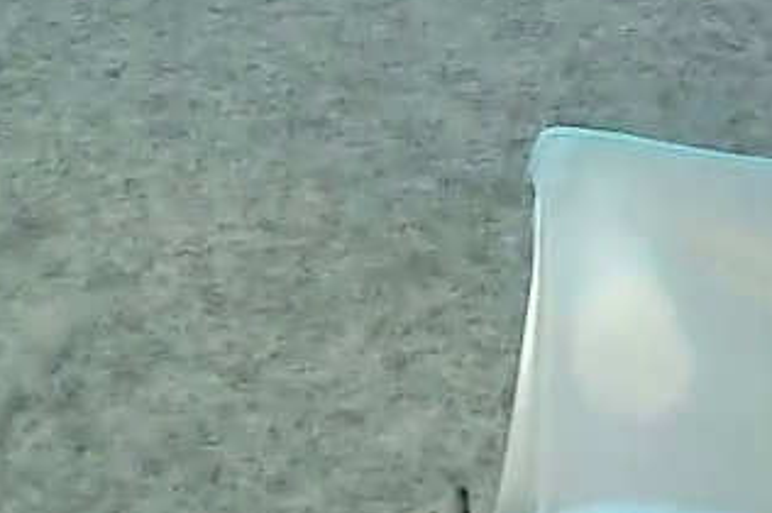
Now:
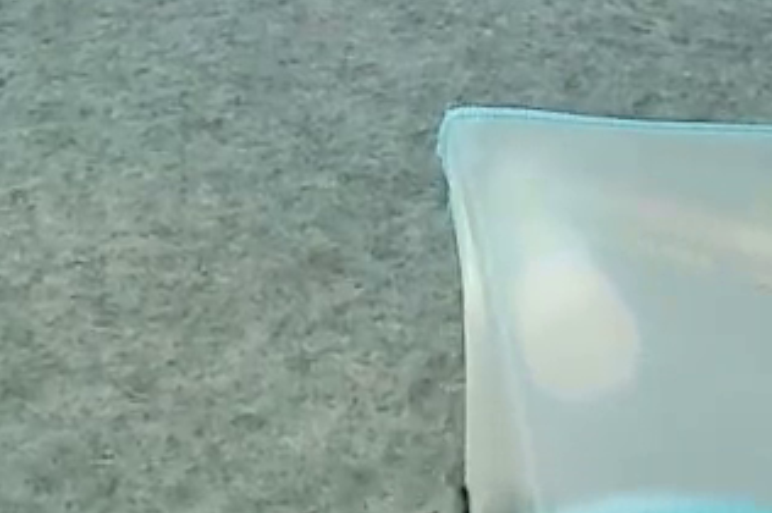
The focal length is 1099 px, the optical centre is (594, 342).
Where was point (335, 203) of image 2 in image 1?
[434, 207]
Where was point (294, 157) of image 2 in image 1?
[395, 159]
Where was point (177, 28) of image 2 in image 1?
[284, 26]
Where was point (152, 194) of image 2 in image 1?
[259, 188]
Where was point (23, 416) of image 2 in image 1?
[133, 399]
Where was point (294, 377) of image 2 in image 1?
[390, 376]
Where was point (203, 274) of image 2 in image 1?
[306, 270]
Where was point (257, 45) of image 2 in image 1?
[362, 46]
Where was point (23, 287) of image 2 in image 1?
[135, 273]
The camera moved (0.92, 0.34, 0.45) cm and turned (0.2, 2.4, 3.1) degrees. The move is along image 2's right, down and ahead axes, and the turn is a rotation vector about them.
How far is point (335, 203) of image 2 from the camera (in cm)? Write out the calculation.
Same point in image 1: (434, 207)
Lens distortion: small
With the camera's turn undone = (434, 207) rotated by (-0.2, -2.4, -3.1) degrees = (380, 220)
Disparity in x = 380 - 335 = 45 px
Pixels from centre = 380 - 594 = -214 px
Depth = (focal length · move right - pixels from centre · move ahead) / disparity = (1099 · 0.92 - (-214) · 0.45) / 45 = (1011.08 - (-96.3)) / 45 = 1107.38 / 45 = 24.6 cm
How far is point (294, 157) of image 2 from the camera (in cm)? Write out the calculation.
Same point in image 1: (395, 159)
Lens distortion: small
With the camera's turn undone = (395, 159) rotated by (-0.2, -2.4, -3.1) degrees = (338, 174)
Disparity in x = 338 - 294 = 44 px
Pixels from centre = 338 - 594 = -256 px
Depth = (focal length · move right - pixels from centre · move ahead) / disparity = (1099 · 0.92 - (-256) · 0.45) / 44 = (1011.08 - (-115.2)) / 44 = 1126.28 / 44 = 25.6 cm
